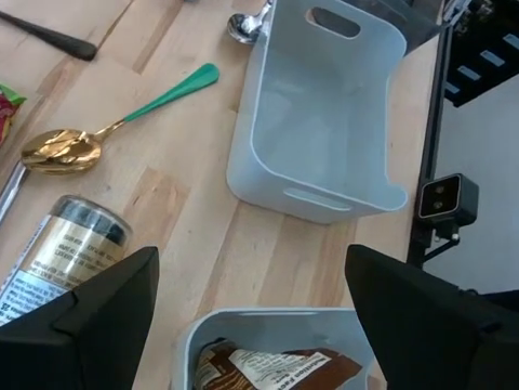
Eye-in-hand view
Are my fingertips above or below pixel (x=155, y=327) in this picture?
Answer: Above.
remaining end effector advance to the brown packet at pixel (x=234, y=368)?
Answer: 6.8cm.
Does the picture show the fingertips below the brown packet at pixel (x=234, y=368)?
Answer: No.
